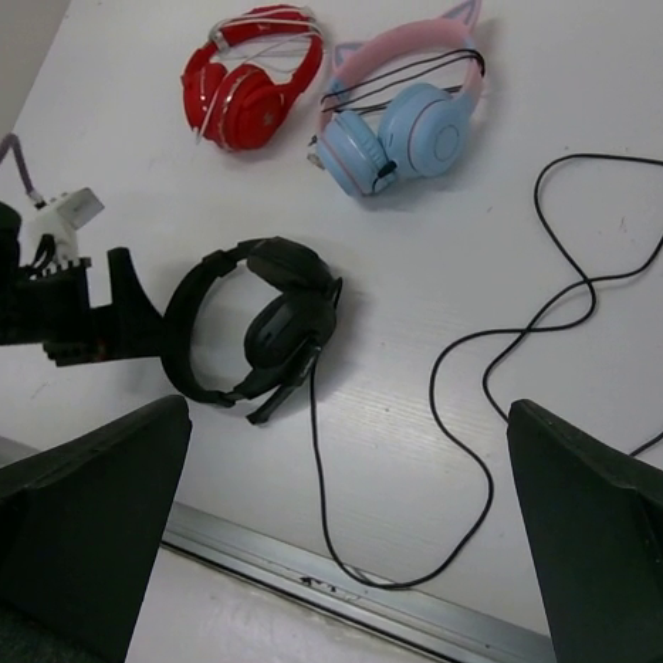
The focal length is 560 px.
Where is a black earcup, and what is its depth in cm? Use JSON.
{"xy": [300, 318], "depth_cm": 48.7}
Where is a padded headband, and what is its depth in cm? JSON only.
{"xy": [416, 36], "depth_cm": 58.3}
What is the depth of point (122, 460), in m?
0.11
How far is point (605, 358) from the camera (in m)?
0.45
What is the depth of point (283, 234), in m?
0.60
